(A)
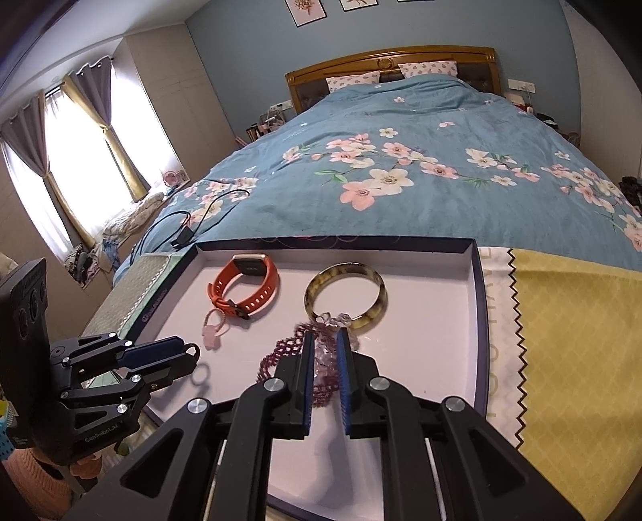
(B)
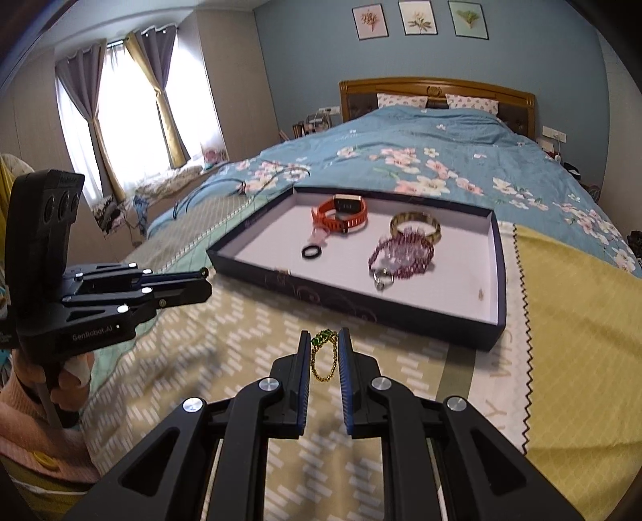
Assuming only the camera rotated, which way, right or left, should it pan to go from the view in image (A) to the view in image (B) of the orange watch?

left

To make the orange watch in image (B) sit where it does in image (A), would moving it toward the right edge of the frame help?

no

